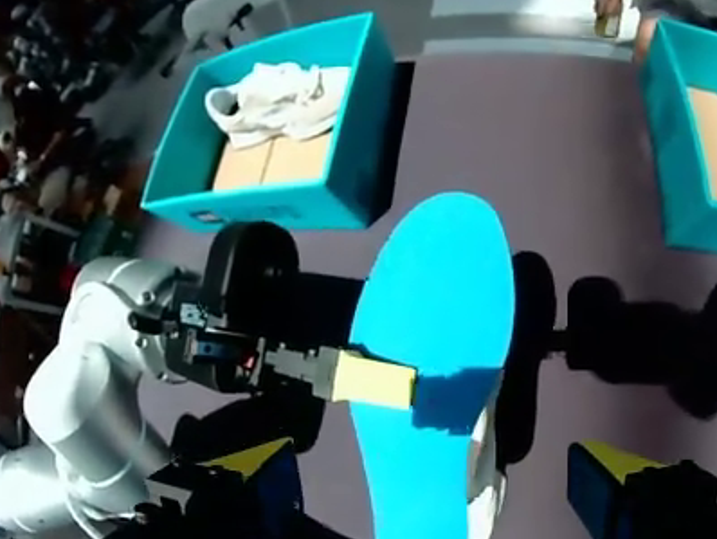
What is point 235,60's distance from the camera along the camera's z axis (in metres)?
0.597

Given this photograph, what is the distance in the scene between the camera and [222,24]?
0.984 m

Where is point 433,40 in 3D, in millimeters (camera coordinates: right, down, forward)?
(301, -1117, 1577)

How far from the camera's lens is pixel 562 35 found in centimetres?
133.5

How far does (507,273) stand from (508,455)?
312 millimetres

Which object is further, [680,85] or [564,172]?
[564,172]

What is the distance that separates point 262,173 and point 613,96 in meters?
0.590

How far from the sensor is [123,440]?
27.0cm

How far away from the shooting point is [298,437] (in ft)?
1.662

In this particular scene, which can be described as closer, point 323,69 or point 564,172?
point 564,172

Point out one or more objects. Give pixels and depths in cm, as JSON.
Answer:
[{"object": "shoe", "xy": [485, 494], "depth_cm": 33.4}, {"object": "insole", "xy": [438, 354], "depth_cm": 18.9}]

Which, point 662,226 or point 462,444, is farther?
point 662,226

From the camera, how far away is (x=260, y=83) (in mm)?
549

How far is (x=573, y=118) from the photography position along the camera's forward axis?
1.512ft

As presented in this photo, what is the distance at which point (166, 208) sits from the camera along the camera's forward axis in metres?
0.555

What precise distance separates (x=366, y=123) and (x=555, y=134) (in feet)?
0.876

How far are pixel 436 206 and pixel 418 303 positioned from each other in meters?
0.060

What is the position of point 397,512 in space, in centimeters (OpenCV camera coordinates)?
(1.7, 14.1, 18.9)
